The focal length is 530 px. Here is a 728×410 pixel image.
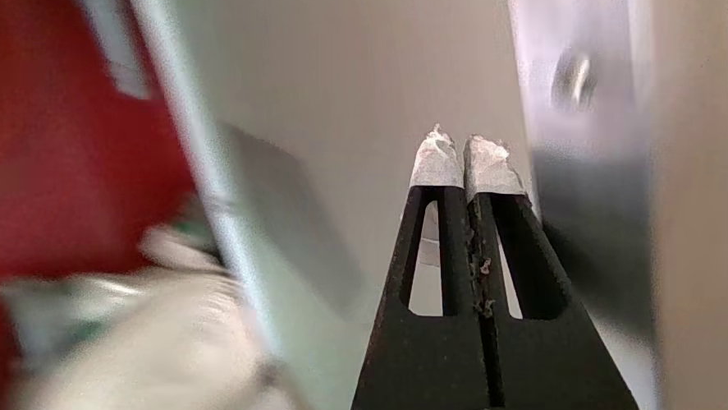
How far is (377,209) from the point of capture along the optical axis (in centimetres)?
44.9

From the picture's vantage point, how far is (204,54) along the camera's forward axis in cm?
55.4

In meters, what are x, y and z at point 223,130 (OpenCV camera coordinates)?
(-0.150, -0.081, 0.587)

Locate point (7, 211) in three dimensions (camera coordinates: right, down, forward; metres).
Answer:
(-0.391, 0.006, 0.625)

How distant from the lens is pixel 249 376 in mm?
729

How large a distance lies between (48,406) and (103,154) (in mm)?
291

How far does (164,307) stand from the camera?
0.65 m

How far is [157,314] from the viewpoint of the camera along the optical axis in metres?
0.65

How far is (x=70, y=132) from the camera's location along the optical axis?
65.7 centimetres

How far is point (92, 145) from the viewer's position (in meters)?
0.68

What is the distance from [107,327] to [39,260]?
12.6cm

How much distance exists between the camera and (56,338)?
58.2 centimetres

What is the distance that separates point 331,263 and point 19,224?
36.9cm

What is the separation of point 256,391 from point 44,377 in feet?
0.82

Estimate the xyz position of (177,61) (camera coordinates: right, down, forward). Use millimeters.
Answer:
(-202, -157, 592)

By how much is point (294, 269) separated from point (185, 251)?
0.582 ft

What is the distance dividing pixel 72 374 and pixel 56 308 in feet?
0.23

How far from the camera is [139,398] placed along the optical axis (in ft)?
2.10
